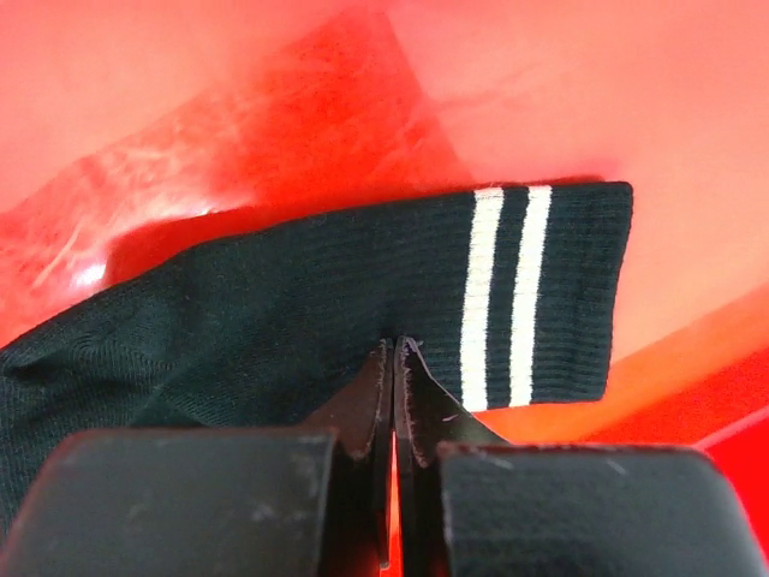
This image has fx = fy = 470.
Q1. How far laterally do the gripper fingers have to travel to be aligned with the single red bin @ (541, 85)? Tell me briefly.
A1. Just about 4.1 cm to the right.

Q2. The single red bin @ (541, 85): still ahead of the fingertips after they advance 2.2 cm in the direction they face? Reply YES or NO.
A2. YES

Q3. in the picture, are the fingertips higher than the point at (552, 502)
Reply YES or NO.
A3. YES.

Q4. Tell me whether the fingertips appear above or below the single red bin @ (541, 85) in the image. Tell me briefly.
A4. In the image, the fingertips are below the single red bin @ (541, 85).

